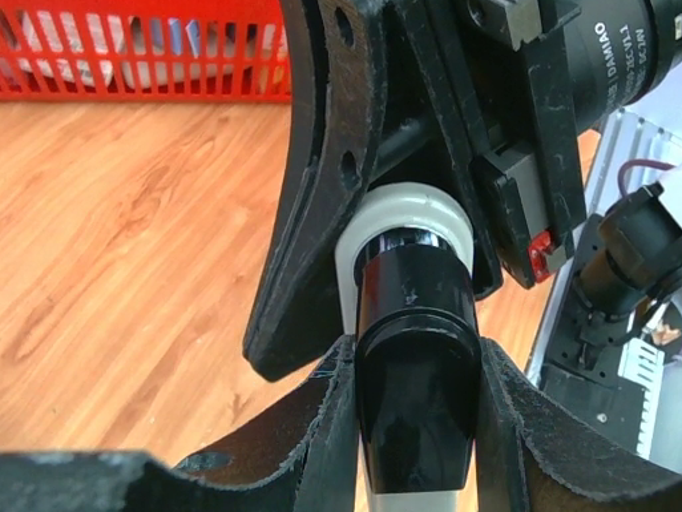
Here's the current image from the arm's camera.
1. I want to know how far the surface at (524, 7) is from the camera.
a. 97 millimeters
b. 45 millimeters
a
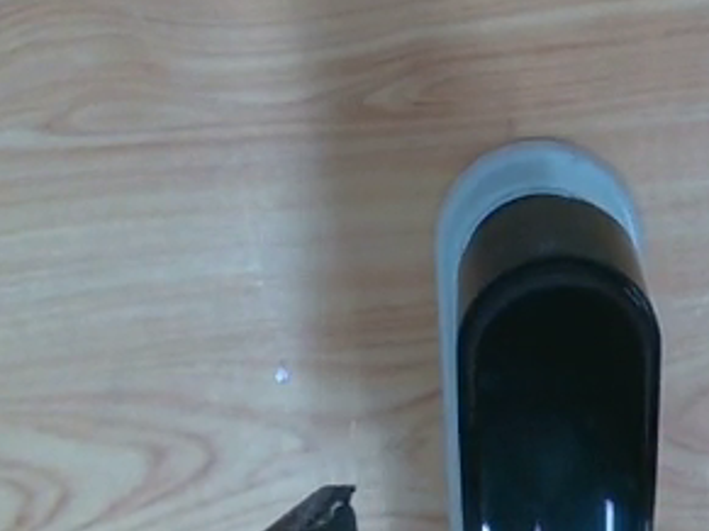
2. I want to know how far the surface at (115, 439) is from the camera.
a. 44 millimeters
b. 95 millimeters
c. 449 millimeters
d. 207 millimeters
d
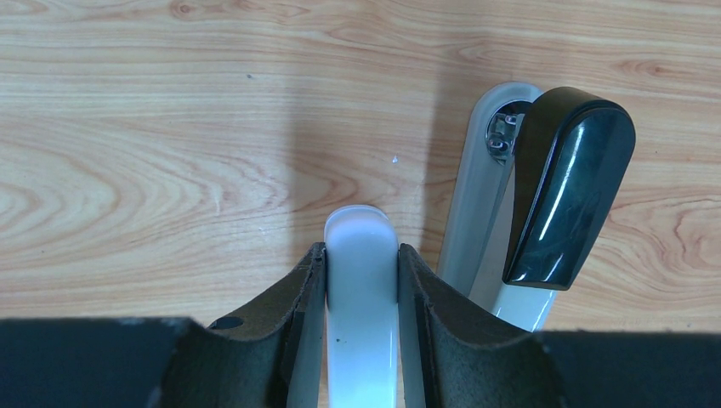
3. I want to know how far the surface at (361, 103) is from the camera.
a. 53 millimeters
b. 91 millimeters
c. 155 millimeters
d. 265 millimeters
c
